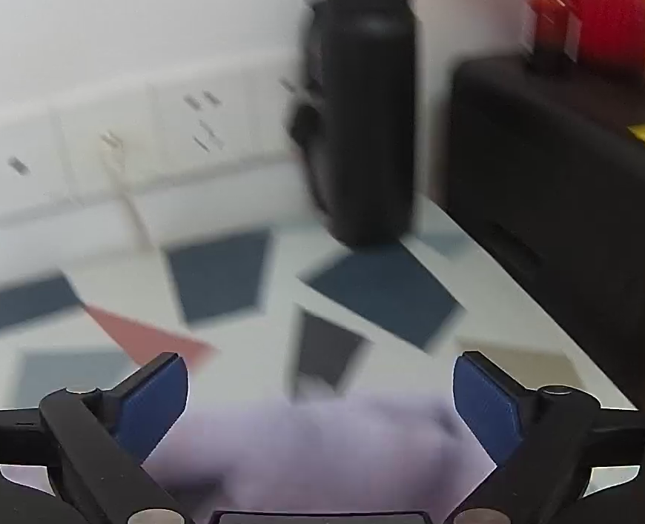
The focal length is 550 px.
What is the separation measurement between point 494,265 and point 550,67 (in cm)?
17.9

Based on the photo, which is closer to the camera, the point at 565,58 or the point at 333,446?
the point at 333,446

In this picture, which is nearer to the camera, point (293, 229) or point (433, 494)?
point (433, 494)

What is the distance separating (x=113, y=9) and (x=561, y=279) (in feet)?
1.393

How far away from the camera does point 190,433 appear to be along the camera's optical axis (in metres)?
0.336

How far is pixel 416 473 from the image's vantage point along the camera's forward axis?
0.303 m

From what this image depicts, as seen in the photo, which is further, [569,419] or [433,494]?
[433,494]

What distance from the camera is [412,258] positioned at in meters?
0.472

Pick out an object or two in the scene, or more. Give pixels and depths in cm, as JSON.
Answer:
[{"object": "red vase", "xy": [617, 2], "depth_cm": 39.3}]

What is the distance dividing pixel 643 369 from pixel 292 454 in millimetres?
254

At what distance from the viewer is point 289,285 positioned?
1.483 ft

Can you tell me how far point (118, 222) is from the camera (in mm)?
495

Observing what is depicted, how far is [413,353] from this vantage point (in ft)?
1.256

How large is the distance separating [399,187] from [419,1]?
18.6 centimetres

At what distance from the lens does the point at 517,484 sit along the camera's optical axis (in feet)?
0.217

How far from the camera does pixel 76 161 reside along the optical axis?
0.452 m

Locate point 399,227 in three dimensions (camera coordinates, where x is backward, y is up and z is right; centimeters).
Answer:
(-49.1, 3.0, 6.8)

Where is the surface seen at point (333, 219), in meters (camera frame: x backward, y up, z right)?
(-0.503, 0.038, 0.010)
